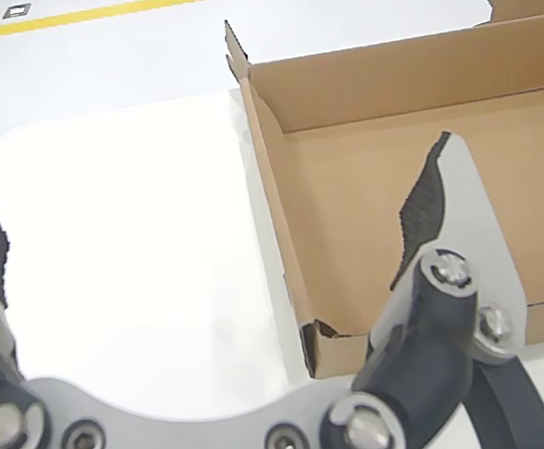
estimated depth of point (179, 412)	12 in
point (452, 360) depth estimate	3 in
closest between point (47, 276) and point (338, 84)	point (47, 276)
point (418, 41) distance from lens	16 in
viewer distance to point (315, 38)	68 in
Euclidean point (338, 84)–point (452, 360)	14 in
